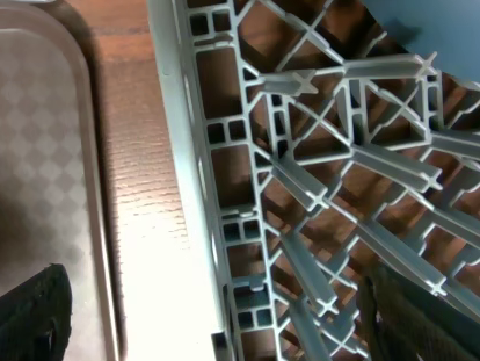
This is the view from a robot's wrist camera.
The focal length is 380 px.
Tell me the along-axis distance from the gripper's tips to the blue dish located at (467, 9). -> 0.095 m
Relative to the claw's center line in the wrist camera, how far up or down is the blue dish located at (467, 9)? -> up: 0.063 m
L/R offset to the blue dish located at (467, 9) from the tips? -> right: 0.107 m
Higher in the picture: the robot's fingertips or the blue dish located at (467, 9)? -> the blue dish located at (467, 9)
